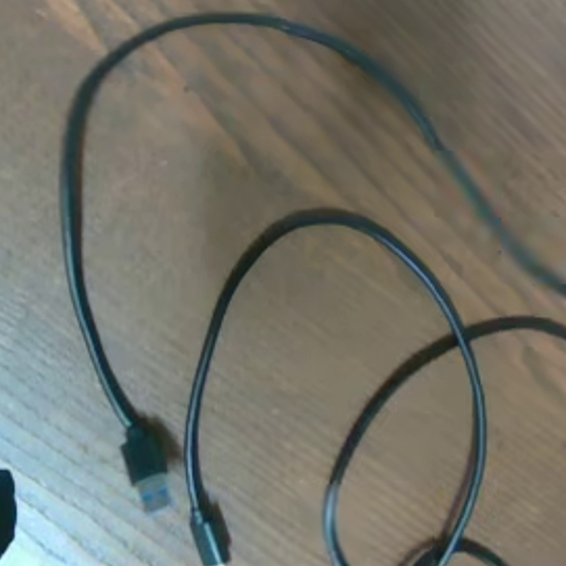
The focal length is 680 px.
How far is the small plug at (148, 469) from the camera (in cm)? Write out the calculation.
Real span ≈ 3.8 cm
Edges: (134, 425), (161, 508)
Span in pixels = √((161 − 134)² + (508 − 425)²) = 87 px
Depth = focal length × real span ÷ span in pixels = 680 × 3.8 ÷ 87 = 29.7 cm
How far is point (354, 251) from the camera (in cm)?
31.5
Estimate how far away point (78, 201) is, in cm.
28.2
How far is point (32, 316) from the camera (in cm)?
27.6
